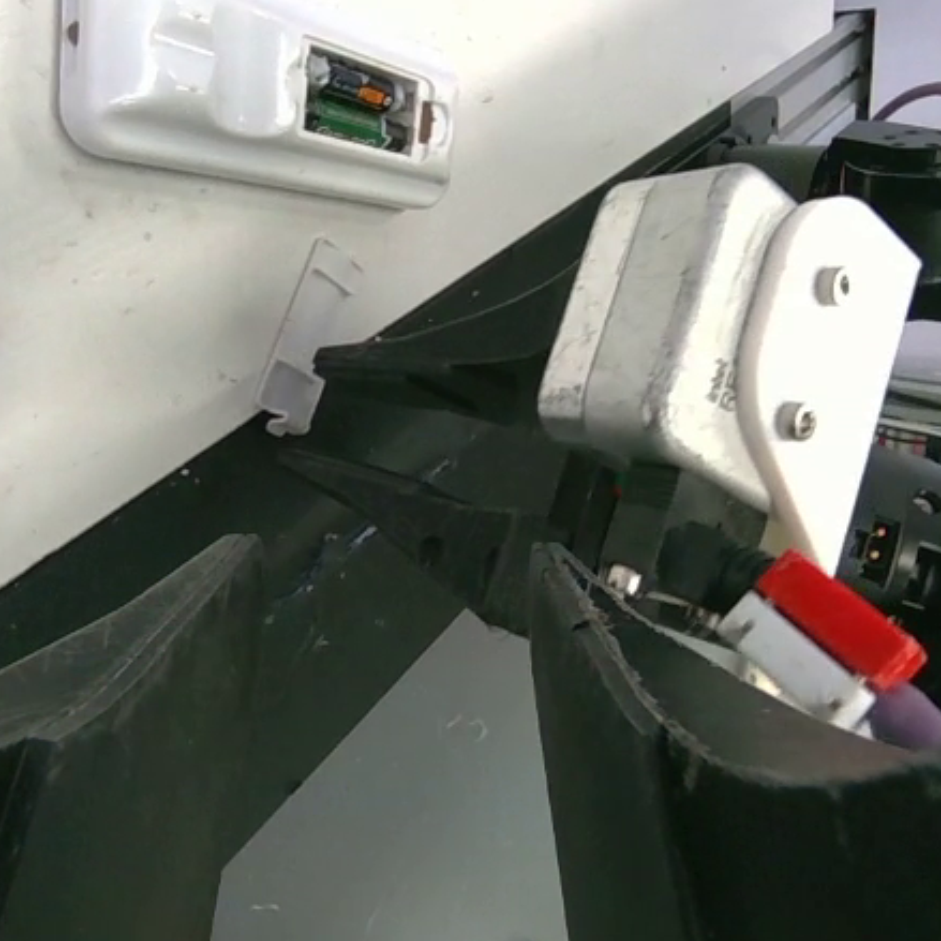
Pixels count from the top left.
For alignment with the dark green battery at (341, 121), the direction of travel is left.
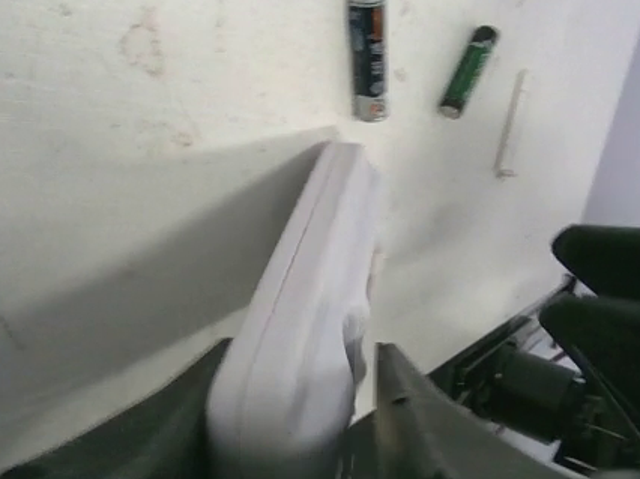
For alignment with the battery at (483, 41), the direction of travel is right.
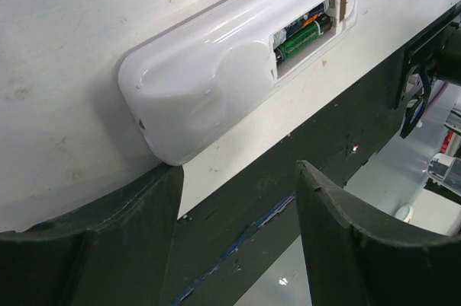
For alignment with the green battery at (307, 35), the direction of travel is right.
